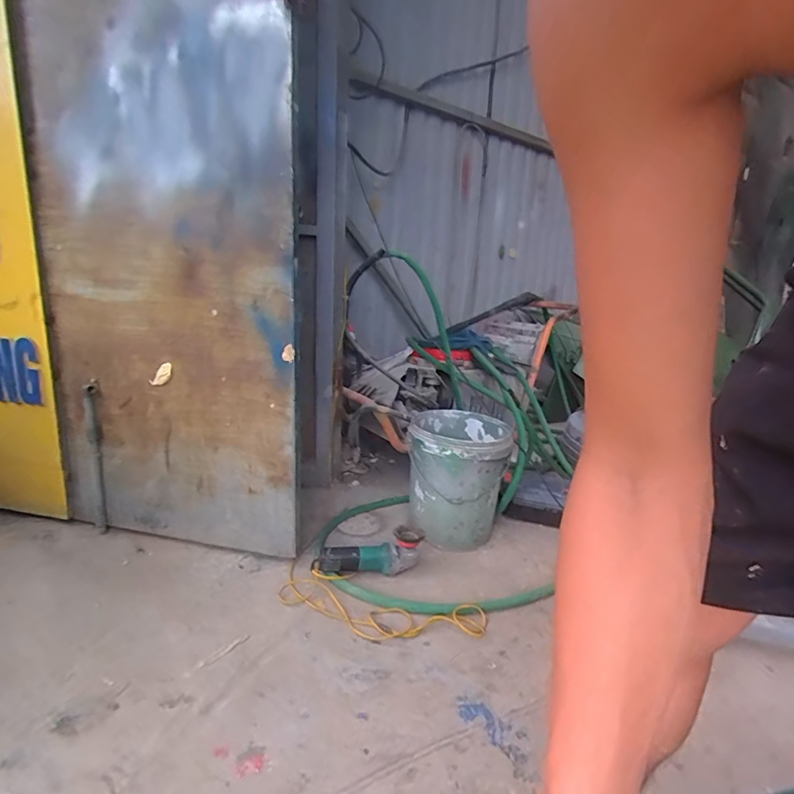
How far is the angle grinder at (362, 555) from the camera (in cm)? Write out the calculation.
Edges: (315, 569), (424, 538)
Real size ~ 30.3 cm
Size in the image = sqrt((424 - 315)**2 + (569 - 538)**2) = 113 px
Focal length ~ 470 px
Depth = focal length * real size / size in the image = 470 * 30.3 / 113 = 126.0 cm
